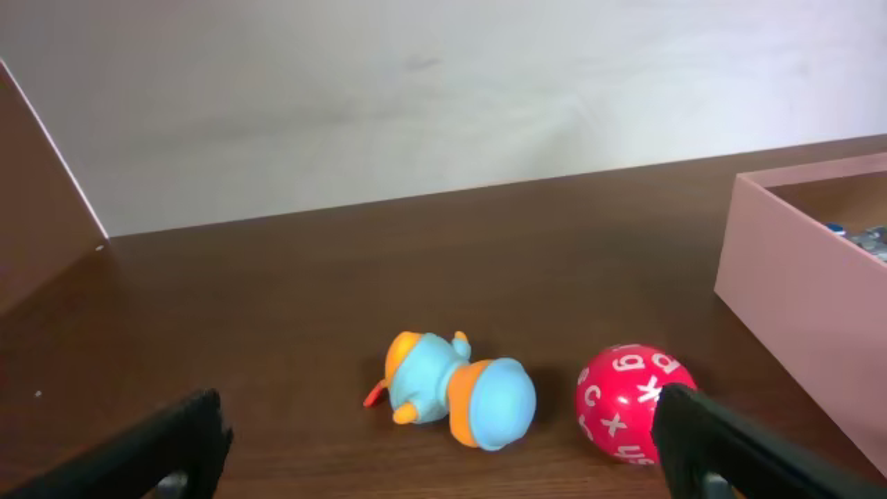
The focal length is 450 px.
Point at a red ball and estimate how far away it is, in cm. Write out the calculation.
Pixel: (624, 379)
Endpoints: (603, 449), (654, 349)
Span in pixels = √((654 - 603)² + (449 - 349)²) = 112 px
Physical span ≈ 6.1 cm
Distance from the camera = focal length · physical span / span in pixels = 450 · 6.1 / 112 = 24.5 cm
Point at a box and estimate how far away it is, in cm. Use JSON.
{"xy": [801, 282], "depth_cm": 26.0}
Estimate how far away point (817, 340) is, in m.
0.256
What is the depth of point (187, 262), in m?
0.558
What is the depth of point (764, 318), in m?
0.301
